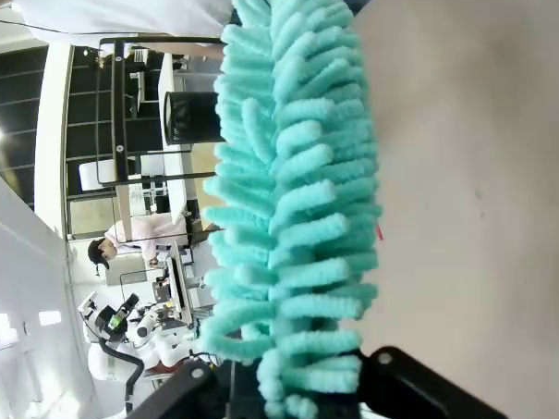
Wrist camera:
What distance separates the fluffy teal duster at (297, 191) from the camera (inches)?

Approximately 4.1 inches.

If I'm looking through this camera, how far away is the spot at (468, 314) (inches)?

Approximately 13.3 inches.

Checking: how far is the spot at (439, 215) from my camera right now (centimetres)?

Approximately 37.1 centimetres.

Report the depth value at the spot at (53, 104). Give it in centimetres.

Approximately 465.9 centimetres.

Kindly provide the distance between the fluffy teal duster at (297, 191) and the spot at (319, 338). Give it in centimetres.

Approximately 4.5 centimetres.

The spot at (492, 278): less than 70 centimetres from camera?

Yes.

